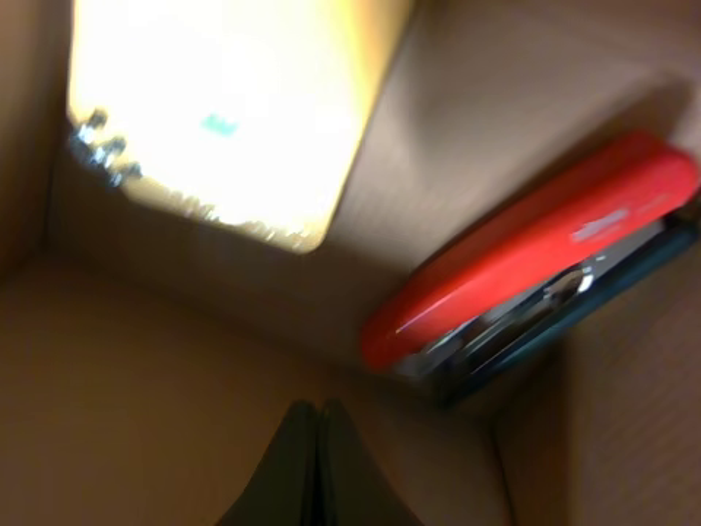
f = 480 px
pixel <567, 326> camera depth (cm) = 15.1
pixel <114, 377> distance to camera (cm) = 13.6
more remote of pixel <21, 376> and pixel <91, 233> = pixel <91, 233>
